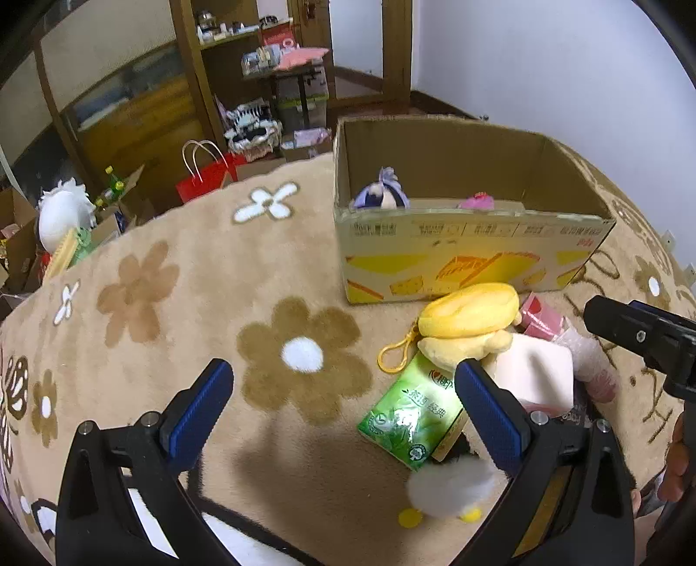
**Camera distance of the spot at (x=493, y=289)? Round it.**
17 cm

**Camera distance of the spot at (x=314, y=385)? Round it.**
20 cm

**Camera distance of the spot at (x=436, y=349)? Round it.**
16 cm

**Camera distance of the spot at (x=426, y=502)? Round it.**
13 cm

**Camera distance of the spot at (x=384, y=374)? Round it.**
20 cm

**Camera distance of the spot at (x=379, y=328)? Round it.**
23 cm

